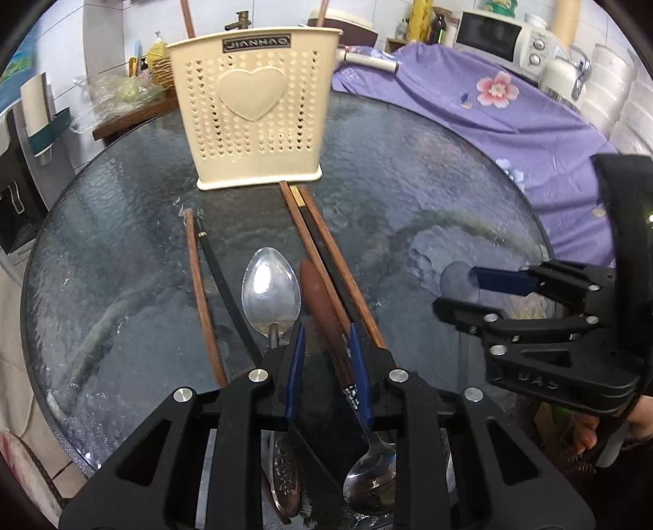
Q1. Need depth of the purple flowered cloth at 510,122 from the camera. Measure in millimeters. Answer in JSON.
A1. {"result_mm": 521}

Q2. Let me check the distance from pixel 259,138 to the cream perforated utensil holder at 253,122. Measure in millimeters. Answer in JSON.
A2. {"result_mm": 18}

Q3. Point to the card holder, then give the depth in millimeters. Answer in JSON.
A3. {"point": null, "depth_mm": null}

Q4. is pixel 265,109 further away than 90 millimetres from cam
Answer in JSON.
A4. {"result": true}

